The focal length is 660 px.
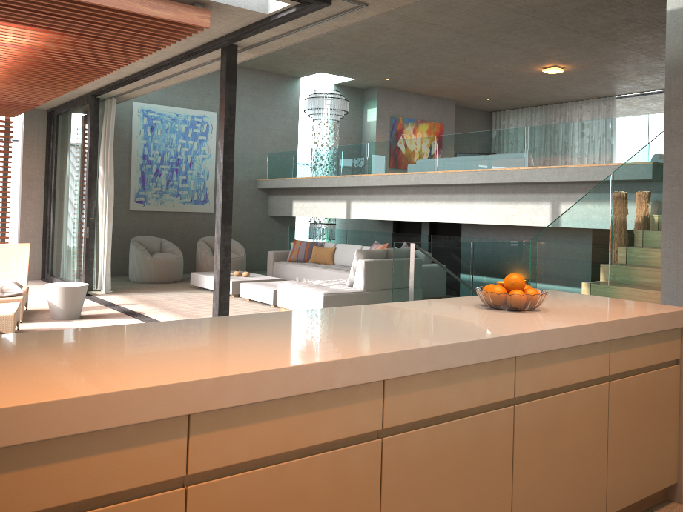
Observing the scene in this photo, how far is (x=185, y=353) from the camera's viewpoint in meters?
1.86

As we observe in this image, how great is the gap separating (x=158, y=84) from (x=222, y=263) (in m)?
3.41

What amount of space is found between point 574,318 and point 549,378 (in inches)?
13.9

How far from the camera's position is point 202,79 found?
42.7 feet

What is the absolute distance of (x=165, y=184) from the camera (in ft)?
41.7

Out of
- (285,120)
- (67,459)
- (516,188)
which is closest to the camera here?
(67,459)

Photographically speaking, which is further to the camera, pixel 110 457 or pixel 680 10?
pixel 680 10

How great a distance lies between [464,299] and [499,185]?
6.32 metres

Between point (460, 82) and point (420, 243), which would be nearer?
point (420, 243)

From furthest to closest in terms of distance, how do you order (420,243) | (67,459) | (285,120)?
(285,120) → (420,243) → (67,459)

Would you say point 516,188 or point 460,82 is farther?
point 460,82

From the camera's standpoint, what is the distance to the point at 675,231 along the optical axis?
443 centimetres

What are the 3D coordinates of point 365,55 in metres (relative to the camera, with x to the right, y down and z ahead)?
(0.46, -3.80, 12.18)

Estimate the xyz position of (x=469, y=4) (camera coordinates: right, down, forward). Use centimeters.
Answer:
(180, -355, 899)

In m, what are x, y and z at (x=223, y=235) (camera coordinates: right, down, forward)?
(-1.16, -0.20, 6.49)

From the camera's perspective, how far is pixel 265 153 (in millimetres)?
14036

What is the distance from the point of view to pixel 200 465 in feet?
5.32

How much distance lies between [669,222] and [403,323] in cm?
288

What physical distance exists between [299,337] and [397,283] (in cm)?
561

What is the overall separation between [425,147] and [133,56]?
205 inches

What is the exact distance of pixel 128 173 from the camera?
483 inches

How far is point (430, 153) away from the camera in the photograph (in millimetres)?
10123

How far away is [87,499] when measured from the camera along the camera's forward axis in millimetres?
1488
